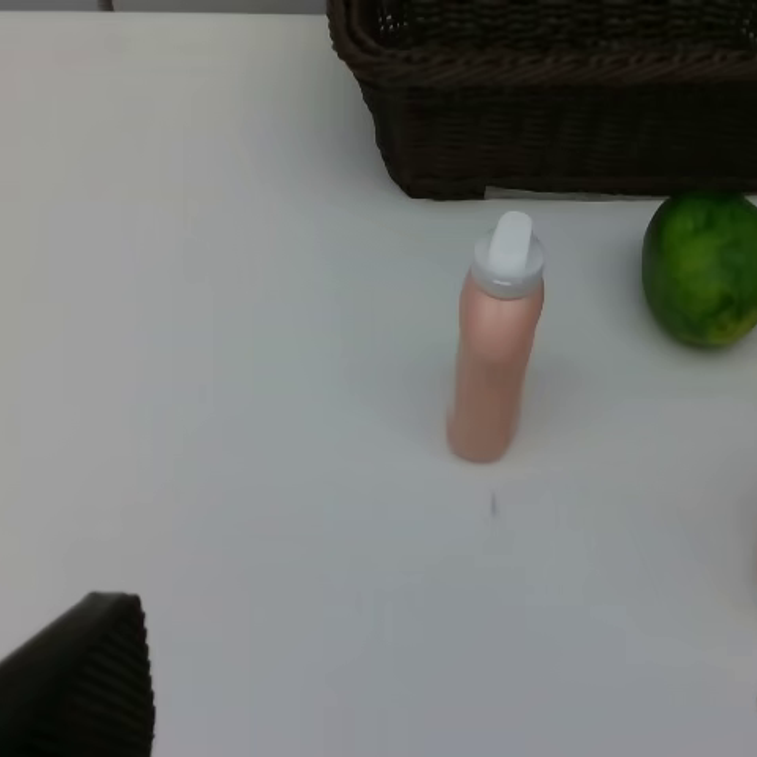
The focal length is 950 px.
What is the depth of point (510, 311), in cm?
35.7
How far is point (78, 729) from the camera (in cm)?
10.1
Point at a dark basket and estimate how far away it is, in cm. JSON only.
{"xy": [538, 95], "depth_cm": 47.0}
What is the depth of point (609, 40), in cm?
61.6
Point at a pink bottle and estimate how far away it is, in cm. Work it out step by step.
Pixel: (503, 287)
Edge pixels: (461, 329), (532, 344)
Apparent span = √((532 - 461)² + (344 - 329)²) = 73 px
True span ≈ 2.9 cm
Depth = focal length · true span / apparent span = 950 · 2.9 / 73 = 37.7 cm
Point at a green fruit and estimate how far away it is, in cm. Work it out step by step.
Pixel: (710, 251)
Edge pixels: (710, 194), (710, 346)
Apparent span = 346 - 194 = 152 px
True span ≈ 7.2 cm
Depth = focal length · true span / apparent span = 950 · 7.2 / 152 = 45.0 cm
